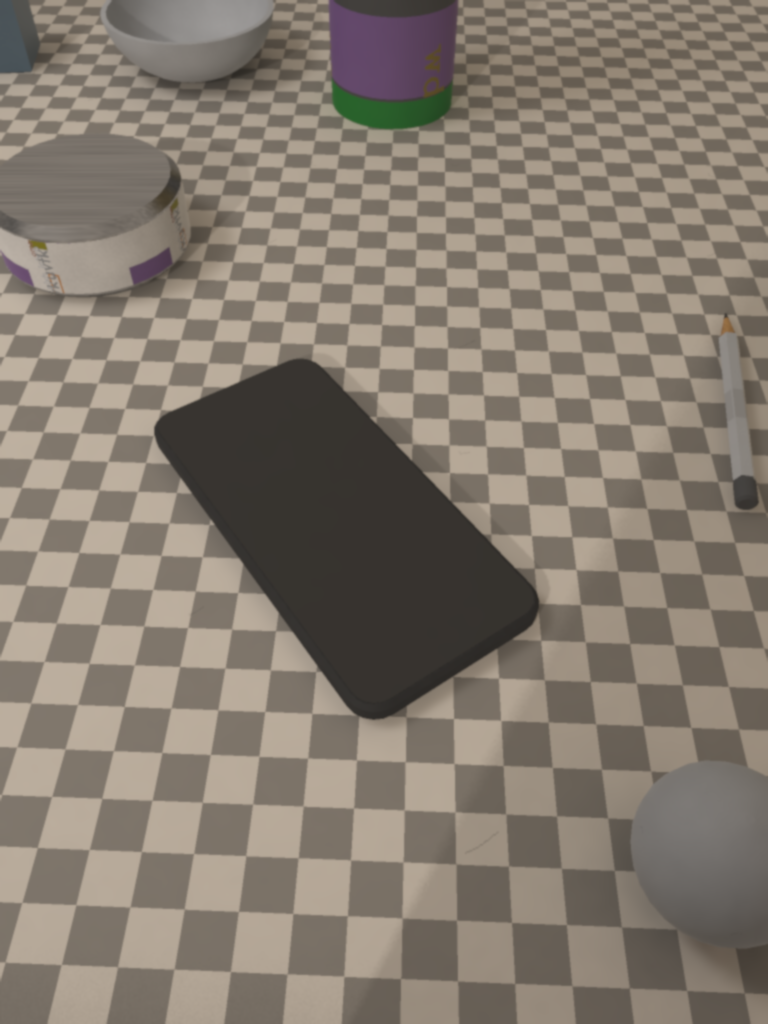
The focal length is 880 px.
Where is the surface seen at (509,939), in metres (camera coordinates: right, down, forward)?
(0.032, 0.108, 0.222)

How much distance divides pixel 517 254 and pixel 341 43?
0.525 ft

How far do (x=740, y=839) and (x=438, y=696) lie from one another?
0.311 feet

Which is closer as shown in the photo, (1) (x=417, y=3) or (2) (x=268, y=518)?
(2) (x=268, y=518)

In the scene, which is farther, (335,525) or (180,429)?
(180,429)

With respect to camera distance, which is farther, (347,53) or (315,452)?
(347,53)

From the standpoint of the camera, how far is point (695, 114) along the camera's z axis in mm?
498

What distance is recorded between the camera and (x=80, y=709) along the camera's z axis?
262mm

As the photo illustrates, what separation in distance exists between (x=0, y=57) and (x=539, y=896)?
533 mm

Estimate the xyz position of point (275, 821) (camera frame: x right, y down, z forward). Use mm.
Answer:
(-30, 85, 241)

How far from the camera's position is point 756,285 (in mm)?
397

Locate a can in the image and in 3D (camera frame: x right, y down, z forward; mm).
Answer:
(91, 214), at (-122, -124, 366)

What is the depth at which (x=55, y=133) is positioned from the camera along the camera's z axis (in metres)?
0.478

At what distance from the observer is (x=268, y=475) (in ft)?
1.018

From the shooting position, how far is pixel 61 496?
0.314 metres

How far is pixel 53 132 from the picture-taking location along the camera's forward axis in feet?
1.570

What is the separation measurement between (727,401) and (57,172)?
0.300 meters

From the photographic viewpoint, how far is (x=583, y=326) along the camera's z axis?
37.8cm

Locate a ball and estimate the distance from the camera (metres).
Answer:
(706,852), 0.198 metres
